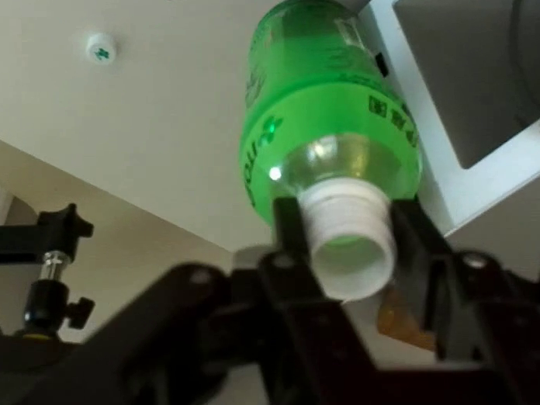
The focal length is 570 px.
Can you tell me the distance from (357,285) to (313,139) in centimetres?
4.9

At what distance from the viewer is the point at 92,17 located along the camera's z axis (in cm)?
55.4

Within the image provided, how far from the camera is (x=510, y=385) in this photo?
8.6cm

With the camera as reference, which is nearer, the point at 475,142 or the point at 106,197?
the point at 475,142

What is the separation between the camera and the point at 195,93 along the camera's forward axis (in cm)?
63.2

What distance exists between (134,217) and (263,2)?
2.379 feet

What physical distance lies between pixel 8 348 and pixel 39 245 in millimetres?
108

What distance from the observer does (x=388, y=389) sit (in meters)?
0.085

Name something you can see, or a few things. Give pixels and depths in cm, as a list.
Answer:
- small white cap (101, 47): 56.6 cm

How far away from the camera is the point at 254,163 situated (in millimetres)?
198

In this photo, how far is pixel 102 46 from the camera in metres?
0.565

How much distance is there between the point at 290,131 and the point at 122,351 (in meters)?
0.109

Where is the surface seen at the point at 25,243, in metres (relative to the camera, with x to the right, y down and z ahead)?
(-0.189, 0.031, 0.434)

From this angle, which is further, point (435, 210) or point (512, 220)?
point (435, 210)

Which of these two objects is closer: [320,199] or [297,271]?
[297,271]

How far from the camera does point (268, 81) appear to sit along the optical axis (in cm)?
21.6

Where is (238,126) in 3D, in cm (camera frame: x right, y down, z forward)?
(-3.8, -9.1, 67.3)

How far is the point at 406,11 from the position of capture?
50.5 centimetres
